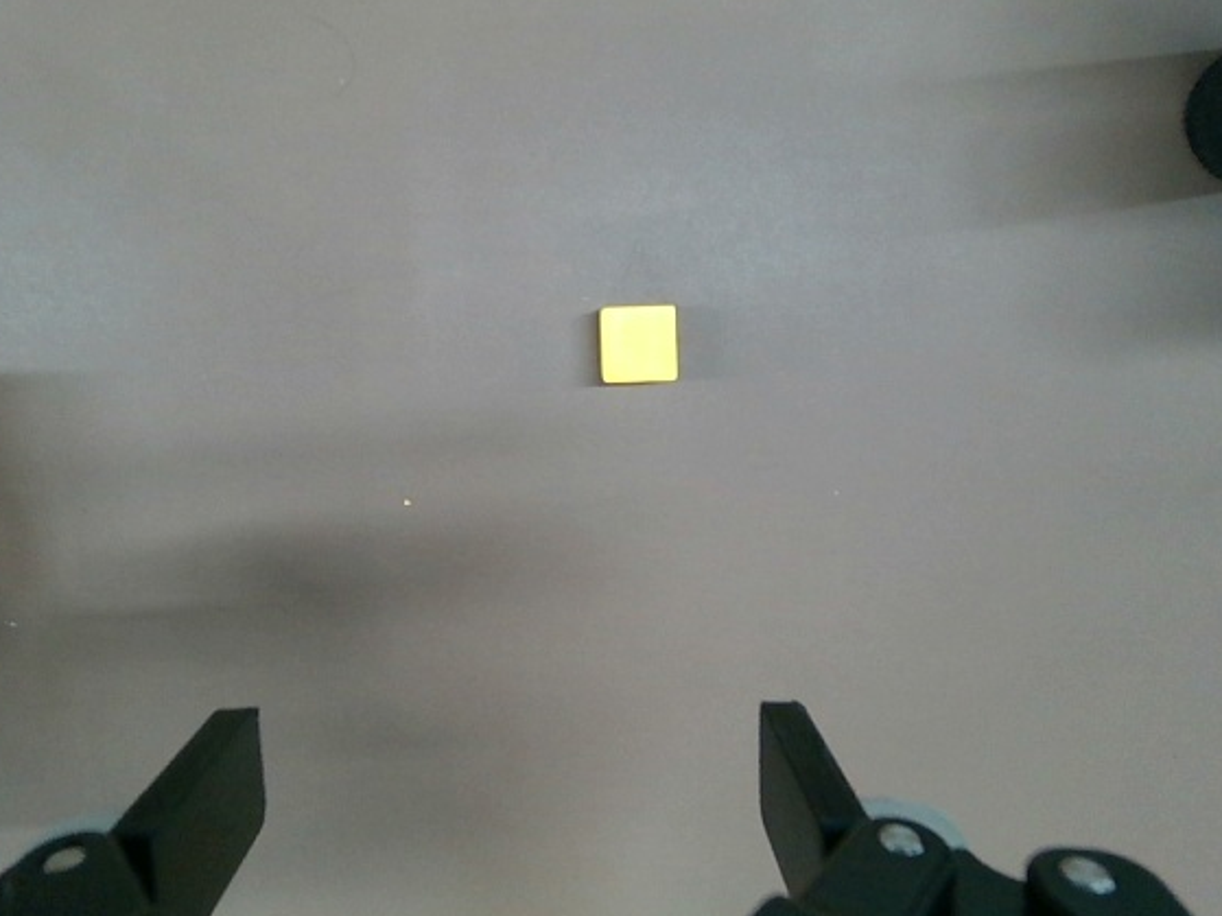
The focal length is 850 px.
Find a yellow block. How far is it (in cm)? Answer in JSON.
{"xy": [637, 333], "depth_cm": 56.5}
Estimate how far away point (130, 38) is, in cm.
58.0
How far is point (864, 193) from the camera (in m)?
0.583
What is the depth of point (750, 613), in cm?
62.2
